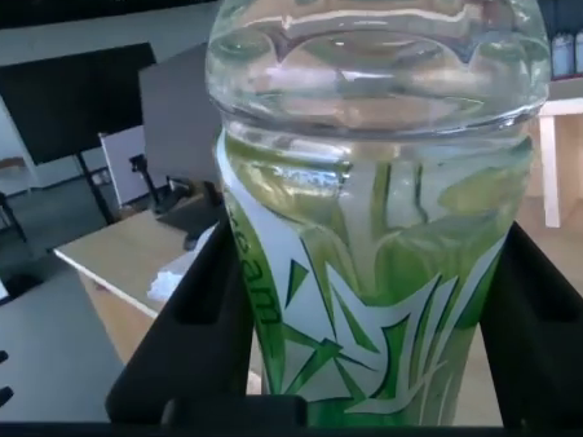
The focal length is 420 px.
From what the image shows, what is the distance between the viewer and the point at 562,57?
167.3cm

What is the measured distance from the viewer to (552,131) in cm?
49.2

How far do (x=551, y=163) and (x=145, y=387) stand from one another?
1.868 ft

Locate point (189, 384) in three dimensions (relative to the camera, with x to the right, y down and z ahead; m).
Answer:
(-0.016, 0.027, 0.072)

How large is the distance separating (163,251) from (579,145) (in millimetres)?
780

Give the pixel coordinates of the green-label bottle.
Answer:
(371, 239)

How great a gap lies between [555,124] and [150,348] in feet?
1.816

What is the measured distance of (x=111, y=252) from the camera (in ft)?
3.332

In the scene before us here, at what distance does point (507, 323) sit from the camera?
87mm

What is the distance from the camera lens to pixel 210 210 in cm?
109.0

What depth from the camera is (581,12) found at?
1.692 meters

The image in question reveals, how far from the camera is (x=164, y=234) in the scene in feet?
3.419

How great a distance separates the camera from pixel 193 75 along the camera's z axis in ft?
3.111

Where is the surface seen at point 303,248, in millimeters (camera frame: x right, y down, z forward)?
(2, 6, 79)
